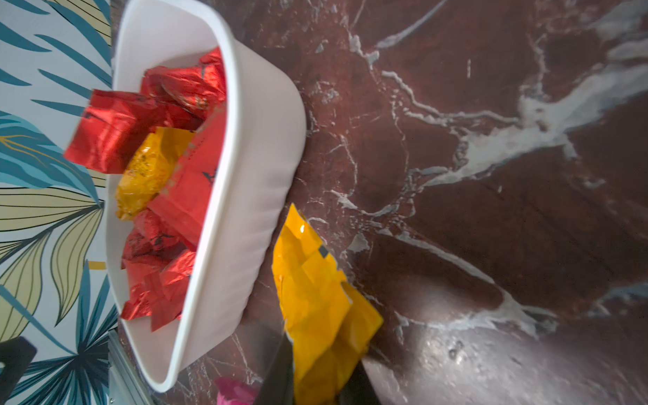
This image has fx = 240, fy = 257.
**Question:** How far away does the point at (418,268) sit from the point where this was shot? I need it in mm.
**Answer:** About 122 mm from the camera.

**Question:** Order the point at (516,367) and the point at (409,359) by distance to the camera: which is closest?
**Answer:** The point at (516,367), it seems.

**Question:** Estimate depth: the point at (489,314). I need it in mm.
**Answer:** Around 107 mm.

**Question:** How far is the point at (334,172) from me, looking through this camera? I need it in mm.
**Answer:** 147 mm or so.

